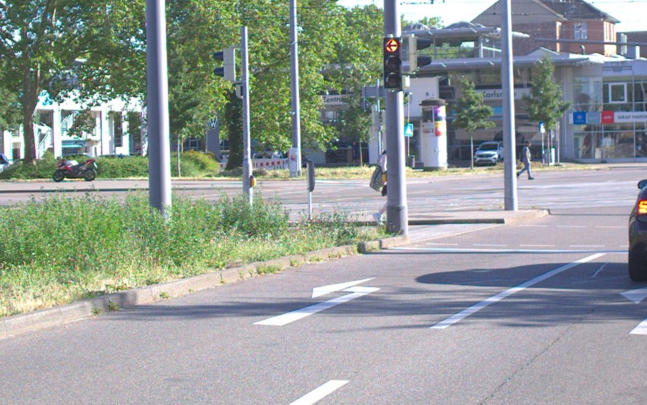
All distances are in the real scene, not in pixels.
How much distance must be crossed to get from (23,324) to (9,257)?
582cm

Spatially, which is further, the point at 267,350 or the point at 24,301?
the point at 24,301

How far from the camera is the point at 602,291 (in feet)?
56.6

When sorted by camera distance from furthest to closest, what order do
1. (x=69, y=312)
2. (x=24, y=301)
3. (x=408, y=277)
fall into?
1. (x=408, y=277)
2. (x=24, y=301)
3. (x=69, y=312)

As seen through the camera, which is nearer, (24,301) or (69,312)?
(69,312)

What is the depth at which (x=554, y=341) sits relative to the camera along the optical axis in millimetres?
12849

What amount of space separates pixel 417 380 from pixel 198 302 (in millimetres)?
5312

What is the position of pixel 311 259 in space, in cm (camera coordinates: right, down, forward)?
(-14, 67, 2022)

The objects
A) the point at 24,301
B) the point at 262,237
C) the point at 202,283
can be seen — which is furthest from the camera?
the point at 262,237

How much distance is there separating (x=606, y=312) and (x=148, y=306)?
4.04 metres

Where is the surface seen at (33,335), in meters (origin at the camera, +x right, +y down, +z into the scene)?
(-2.21, 1.00, 12.93)

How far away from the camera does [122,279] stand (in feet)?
55.4

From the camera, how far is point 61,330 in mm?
13374

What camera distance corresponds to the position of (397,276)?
18.7 meters

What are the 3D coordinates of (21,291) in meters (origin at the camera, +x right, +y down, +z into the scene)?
(-2.94, 0.86, 16.49)

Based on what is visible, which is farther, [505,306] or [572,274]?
[572,274]

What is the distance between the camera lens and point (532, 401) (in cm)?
1006

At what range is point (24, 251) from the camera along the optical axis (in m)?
17.7

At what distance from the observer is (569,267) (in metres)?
20.1

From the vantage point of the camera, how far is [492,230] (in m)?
28.3

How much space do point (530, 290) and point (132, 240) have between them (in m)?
5.46

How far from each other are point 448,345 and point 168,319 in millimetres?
2825

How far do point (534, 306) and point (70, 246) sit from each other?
5.25 meters
